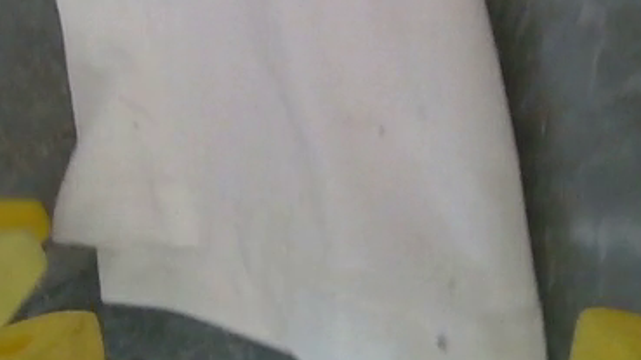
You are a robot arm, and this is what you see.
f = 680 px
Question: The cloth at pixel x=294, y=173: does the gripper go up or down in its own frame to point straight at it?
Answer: It's down.

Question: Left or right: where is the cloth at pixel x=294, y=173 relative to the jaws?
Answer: From what I can see, left.

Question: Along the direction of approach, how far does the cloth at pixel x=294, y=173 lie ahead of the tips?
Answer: About 9.2 centimetres.

